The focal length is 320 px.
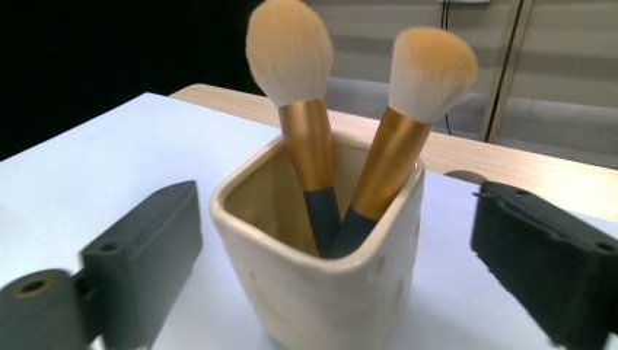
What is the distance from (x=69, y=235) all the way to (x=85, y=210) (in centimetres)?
3.3

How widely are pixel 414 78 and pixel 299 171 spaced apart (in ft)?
0.248

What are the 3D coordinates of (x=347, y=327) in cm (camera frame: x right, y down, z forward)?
(1.6, 6.3, 13.1)

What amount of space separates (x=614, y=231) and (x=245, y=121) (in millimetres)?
388

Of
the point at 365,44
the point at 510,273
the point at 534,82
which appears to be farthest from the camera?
the point at 365,44

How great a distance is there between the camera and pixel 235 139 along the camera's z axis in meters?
0.401

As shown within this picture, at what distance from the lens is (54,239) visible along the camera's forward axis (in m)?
0.298

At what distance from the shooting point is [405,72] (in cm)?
11.3

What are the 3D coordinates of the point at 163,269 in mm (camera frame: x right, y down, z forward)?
(-33, 22, 72)

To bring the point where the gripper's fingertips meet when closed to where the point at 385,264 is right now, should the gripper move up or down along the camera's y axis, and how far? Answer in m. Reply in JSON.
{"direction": "down", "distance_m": 0.029}

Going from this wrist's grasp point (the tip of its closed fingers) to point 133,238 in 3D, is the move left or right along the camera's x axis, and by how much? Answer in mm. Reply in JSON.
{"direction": "left", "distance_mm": 44}

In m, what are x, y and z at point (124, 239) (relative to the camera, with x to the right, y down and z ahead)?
(-0.037, 0.013, 0.063)

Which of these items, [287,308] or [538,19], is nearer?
[287,308]

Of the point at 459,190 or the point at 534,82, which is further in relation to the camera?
the point at 534,82

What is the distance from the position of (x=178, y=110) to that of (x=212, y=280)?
338 mm

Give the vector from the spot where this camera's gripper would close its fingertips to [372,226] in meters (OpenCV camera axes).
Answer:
(0.020, 0.017, 0.029)

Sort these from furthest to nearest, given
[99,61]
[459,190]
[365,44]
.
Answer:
[365,44] > [99,61] > [459,190]

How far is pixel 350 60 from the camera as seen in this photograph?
1506 mm

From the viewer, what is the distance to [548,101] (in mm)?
1186

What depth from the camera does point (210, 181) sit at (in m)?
0.339

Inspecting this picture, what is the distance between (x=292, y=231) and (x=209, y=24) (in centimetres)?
116.6

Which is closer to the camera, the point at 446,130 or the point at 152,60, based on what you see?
the point at 152,60

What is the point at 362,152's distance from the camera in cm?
16.9

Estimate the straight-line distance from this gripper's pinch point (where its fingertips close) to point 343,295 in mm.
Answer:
38

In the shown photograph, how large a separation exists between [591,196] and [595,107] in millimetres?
1183

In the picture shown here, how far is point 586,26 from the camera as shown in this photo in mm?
992

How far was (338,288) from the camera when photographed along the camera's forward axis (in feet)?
0.368
